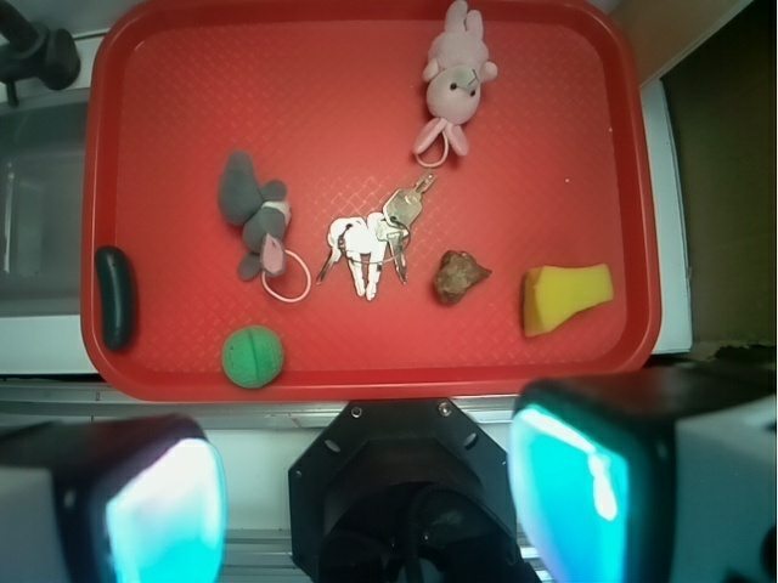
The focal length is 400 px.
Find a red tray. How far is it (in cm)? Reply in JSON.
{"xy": [366, 73], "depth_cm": 29.8}
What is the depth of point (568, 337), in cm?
28.8
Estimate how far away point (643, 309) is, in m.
0.276
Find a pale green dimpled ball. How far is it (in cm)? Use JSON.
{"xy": [253, 355], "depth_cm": 25.7}
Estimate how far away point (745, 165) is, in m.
0.239
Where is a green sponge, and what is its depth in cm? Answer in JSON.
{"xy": [565, 298], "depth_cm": 25.8}
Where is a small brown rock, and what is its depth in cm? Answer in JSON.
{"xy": [461, 275], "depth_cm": 25.8}
